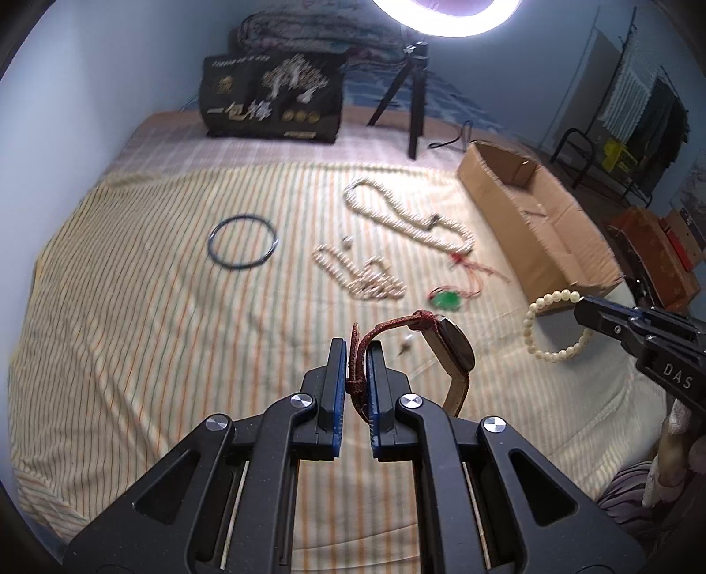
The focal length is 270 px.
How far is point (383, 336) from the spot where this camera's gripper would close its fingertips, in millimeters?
91

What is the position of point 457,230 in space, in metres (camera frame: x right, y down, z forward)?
(0.125, -0.059, 0.308)

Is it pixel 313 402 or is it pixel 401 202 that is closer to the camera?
pixel 313 402

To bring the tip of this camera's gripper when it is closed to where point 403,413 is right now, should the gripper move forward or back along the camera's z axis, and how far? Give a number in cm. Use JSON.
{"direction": "back", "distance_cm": 5.6}

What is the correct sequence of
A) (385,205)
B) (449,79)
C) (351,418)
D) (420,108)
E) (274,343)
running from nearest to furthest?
(351,418) < (274,343) < (385,205) < (420,108) < (449,79)

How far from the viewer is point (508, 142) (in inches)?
23.16

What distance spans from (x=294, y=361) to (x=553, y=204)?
450 mm

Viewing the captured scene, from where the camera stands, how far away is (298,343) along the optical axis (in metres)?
0.204

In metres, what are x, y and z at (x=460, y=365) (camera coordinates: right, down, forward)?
(0.046, 0.037, 0.107)

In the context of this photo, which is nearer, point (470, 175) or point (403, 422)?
point (403, 422)

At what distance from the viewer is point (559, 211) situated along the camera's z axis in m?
0.342

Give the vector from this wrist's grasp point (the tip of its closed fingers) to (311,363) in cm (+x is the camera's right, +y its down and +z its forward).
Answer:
(-3.1, 2.9, 6.6)

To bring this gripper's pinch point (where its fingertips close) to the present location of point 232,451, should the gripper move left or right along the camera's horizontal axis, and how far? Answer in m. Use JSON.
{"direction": "left", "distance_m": 0.034}

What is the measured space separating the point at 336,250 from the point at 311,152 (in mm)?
194

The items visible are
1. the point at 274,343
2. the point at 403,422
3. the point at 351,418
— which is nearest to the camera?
the point at 403,422

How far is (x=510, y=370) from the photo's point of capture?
0.694 feet

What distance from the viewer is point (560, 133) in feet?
5.020

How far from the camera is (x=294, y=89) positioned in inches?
12.86

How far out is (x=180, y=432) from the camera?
0.145m

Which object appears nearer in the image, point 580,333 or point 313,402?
point 313,402

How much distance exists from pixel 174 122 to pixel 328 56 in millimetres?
344

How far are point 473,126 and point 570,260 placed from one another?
20.23 inches

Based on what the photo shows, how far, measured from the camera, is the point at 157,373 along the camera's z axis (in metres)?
0.165

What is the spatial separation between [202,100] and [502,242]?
491 millimetres

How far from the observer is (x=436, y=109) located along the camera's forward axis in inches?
26.26

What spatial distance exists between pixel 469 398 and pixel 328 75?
43.3cm

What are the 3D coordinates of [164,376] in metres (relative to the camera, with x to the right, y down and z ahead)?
(-0.148, 0.077, 0.165)
